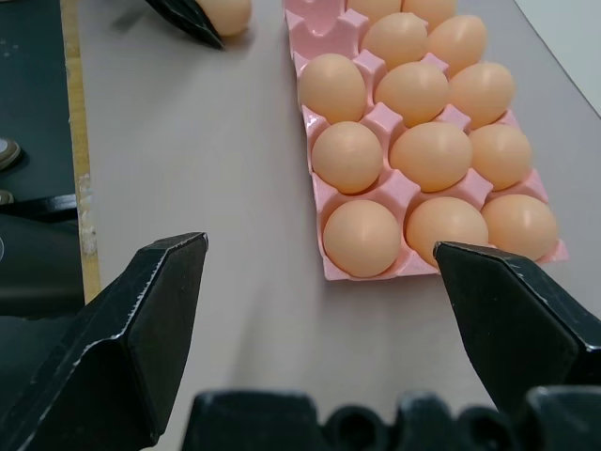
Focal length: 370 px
the spot at [151, 25] z distance from camera	10.8 in
the spot at [146, 326] depth value	2.4 in
lens-to-spot at [502, 20] distance	13.0 in
the spot at [380, 271] depth estimate	7.0 in
range to the spot at [275, 85]	10.4 in
the spot at [500, 288] camera range	2.9 in
